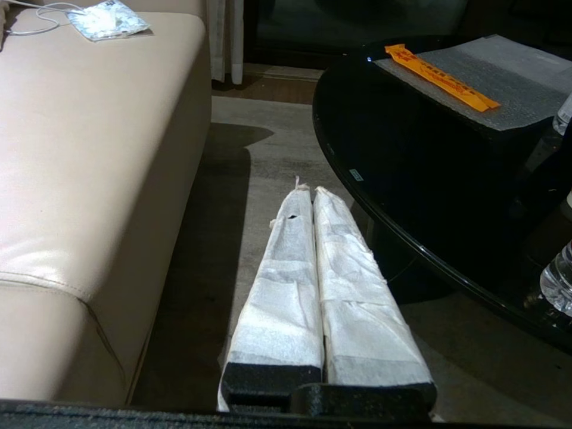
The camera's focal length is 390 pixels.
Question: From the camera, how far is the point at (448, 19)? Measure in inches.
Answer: ~66.4 in

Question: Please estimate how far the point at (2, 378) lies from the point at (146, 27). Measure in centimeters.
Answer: ~71.8 cm

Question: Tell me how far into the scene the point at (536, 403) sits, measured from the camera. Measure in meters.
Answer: ~0.765 m

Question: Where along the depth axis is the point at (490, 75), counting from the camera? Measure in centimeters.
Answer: ~83.2 cm

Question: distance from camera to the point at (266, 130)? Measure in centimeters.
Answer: ~142.0 cm

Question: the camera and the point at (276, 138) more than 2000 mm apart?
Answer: Nope

